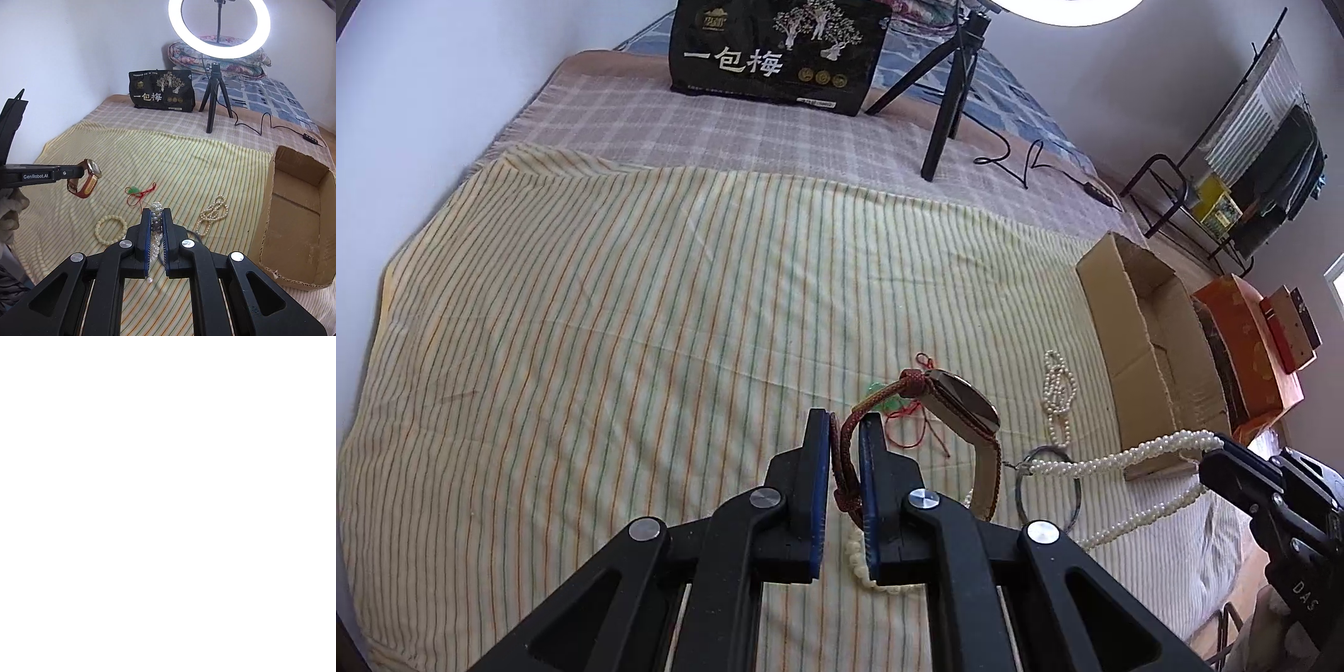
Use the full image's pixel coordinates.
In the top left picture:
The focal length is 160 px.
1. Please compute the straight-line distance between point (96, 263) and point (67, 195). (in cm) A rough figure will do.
31 cm.
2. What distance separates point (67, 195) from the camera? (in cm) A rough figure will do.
30 cm.
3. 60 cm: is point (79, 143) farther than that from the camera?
No.
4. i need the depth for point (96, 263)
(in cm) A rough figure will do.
6 cm.
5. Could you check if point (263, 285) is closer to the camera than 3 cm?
No.
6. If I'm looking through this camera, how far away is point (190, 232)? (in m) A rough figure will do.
0.24 m.
